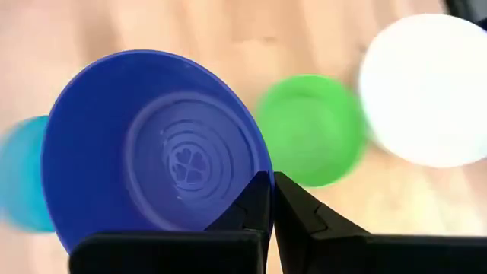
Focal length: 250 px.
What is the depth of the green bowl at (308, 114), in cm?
28.8
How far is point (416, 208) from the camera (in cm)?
29.9
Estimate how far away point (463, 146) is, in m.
0.276
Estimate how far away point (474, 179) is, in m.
0.304
